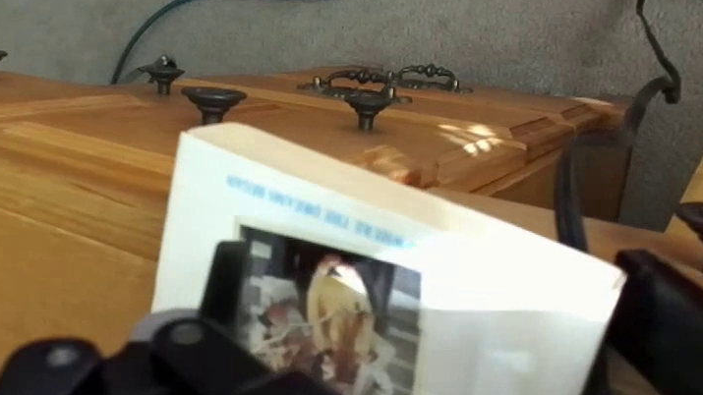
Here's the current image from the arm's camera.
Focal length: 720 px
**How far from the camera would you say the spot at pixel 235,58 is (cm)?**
114.2

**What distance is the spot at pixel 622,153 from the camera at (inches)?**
32.7

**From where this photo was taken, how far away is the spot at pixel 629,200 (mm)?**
881

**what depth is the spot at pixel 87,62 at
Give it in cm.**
132.9

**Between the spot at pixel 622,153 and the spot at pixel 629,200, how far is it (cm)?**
7.7

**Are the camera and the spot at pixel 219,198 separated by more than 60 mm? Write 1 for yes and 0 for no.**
1

